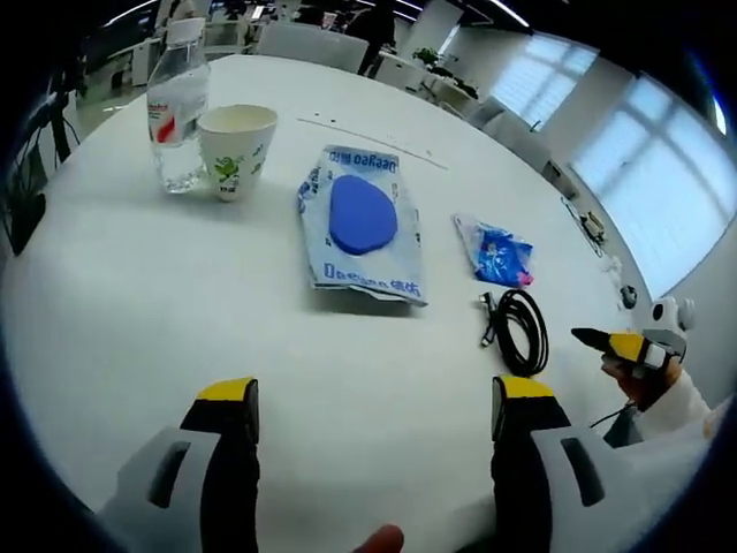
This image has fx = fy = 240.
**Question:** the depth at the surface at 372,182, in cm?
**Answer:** The depth is 28.4cm.

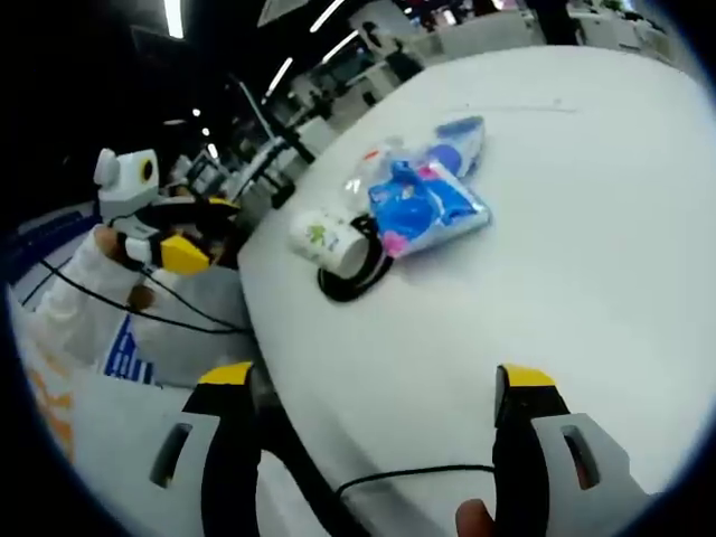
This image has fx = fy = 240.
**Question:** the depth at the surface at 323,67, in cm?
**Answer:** The depth is 329.2cm.

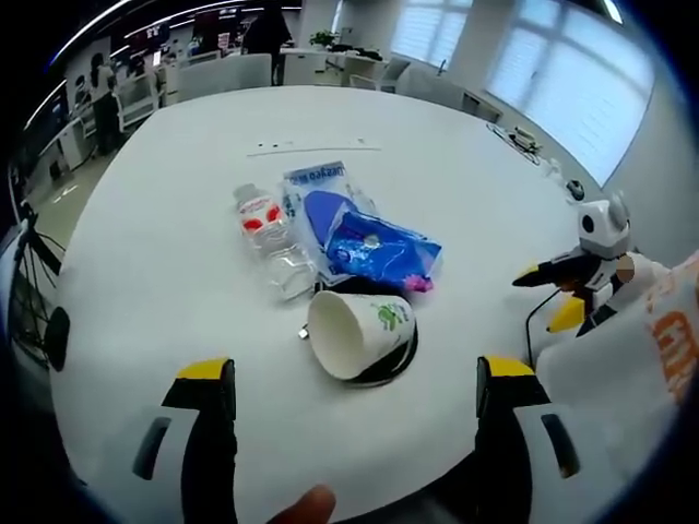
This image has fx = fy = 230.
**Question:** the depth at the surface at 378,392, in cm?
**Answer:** The depth is 20.4cm.

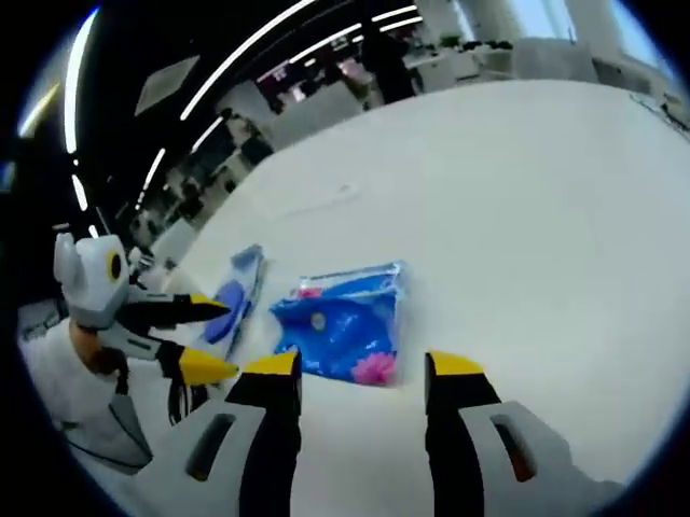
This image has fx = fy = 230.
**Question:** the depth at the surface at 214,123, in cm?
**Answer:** The depth is 334.8cm.

